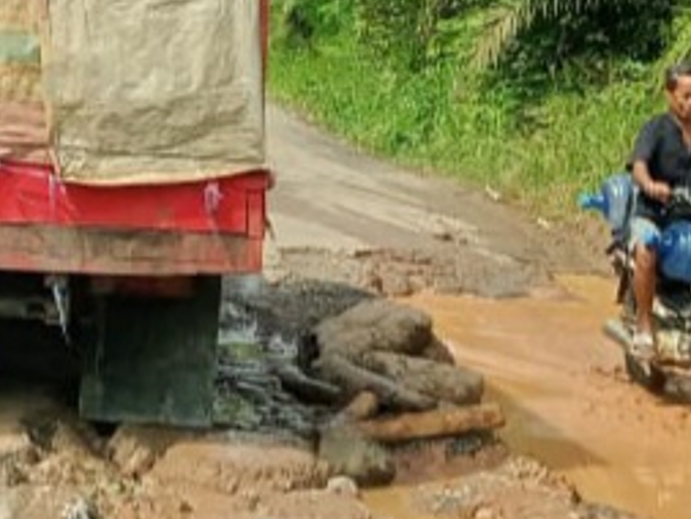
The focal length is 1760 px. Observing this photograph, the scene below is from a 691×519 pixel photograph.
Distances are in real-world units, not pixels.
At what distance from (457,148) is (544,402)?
10722mm

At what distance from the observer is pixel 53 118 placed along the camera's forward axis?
5884 millimetres

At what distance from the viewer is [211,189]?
237 inches

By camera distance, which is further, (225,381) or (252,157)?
(225,381)

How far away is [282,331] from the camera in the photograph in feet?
29.4

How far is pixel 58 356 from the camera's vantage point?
25.3 feet

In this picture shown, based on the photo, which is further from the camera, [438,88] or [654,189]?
[438,88]

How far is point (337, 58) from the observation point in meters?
27.4

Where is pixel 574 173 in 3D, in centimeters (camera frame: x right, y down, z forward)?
(203, -76, 1578)

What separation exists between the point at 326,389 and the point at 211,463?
1246mm

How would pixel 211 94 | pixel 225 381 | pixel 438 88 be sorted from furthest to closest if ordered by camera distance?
pixel 438 88 → pixel 225 381 → pixel 211 94

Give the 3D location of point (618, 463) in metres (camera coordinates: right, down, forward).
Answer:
(1.12, 0.84, 7.36)

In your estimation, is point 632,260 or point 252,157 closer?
point 252,157

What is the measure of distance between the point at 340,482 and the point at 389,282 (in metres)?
4.85

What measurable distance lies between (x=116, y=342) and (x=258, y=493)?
95 centimetres

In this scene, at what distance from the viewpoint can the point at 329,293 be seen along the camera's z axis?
10.1 meters

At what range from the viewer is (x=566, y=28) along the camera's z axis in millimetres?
18553

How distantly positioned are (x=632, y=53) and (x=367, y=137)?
438 centimetres

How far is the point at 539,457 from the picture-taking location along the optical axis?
24.0 feet

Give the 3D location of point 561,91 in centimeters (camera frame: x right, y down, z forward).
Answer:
(221, -173, 1827)

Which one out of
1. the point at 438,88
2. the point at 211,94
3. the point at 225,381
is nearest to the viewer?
the point at 211,94

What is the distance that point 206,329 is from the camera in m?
6.55

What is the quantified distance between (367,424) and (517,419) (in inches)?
50.0
